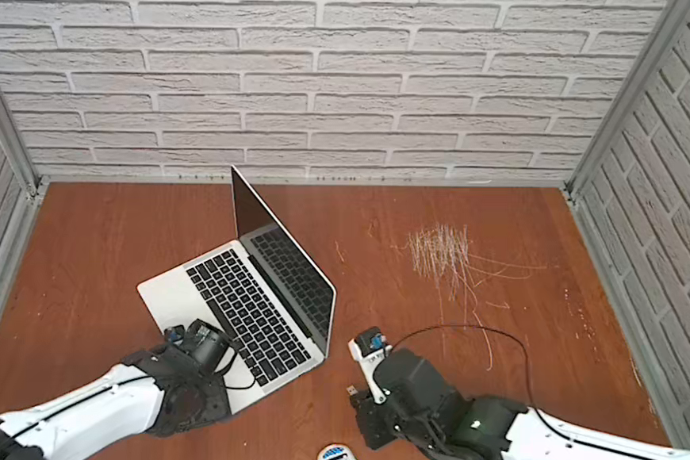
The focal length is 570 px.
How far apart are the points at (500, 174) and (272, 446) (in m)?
0.783
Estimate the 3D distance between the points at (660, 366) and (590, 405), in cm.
19.0
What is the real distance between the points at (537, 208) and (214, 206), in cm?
67.5
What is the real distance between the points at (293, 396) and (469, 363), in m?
0.306
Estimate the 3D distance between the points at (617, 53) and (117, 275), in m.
0.998
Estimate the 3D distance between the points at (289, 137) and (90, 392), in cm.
75.5
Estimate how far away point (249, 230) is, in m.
1.135
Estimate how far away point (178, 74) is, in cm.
107.5
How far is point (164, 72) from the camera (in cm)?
106.8
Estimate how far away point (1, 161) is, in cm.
117.1
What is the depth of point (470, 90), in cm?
109.7
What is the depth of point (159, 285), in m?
1.061
